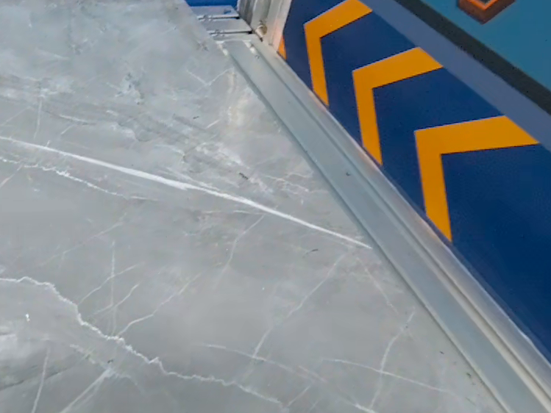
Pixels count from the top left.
Give me the range from the camera to the point at (215, 109).
(A) 195 millimeters
(B) 356 millimeters
(C) 107 millimeters
(B) 356 millimeters
distance camera the point at (293, 154)
(A) 342 millimeters
(B) 748 millimeters
(C) 506 millimeters
(D) 1105 millimeters
(A) 342 millimeters
Nearer to camera: the point at (60, 150), or the point at (299, 48)?
(A) the point at (60, 150)
(B) the point at (299, 48)
(A) the point at (60, 150)
